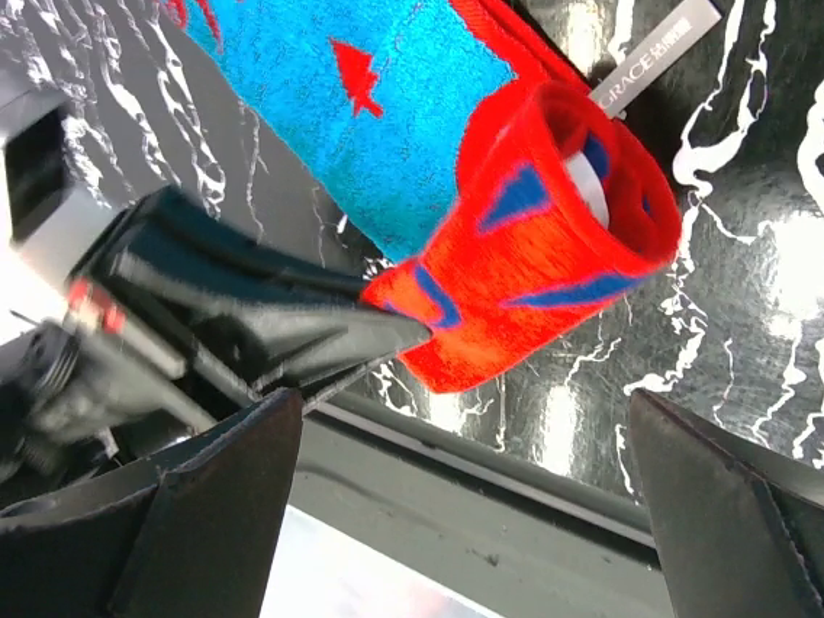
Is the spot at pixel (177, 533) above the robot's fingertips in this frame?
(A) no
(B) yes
(A)

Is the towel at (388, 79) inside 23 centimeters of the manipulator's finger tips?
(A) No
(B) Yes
(B)

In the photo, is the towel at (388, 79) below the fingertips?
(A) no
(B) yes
(A)

